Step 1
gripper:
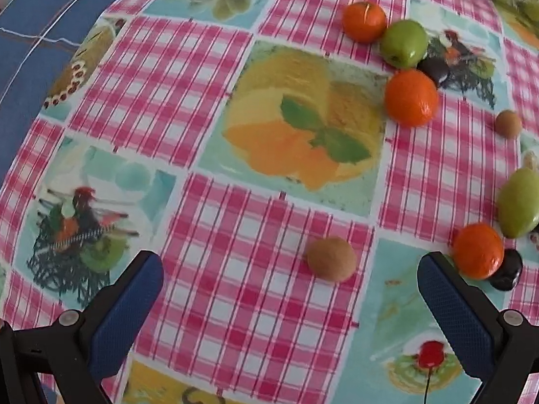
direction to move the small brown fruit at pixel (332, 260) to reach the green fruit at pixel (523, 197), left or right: right
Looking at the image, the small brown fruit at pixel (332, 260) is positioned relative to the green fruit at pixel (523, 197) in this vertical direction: down.
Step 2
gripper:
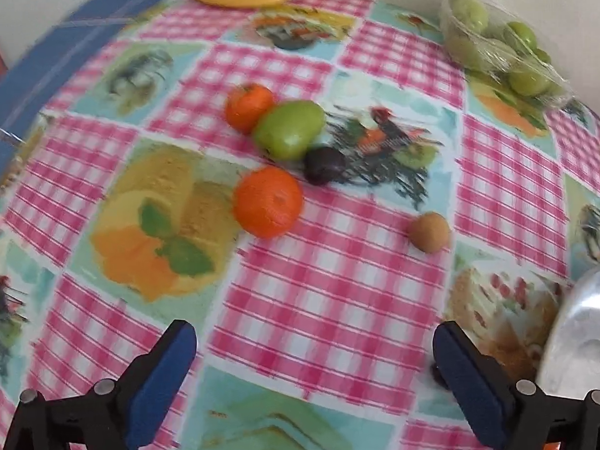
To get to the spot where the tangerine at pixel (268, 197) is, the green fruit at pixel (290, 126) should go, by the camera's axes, 0.4 inches to the left, 1.9 inches down and 0.9 inches back.
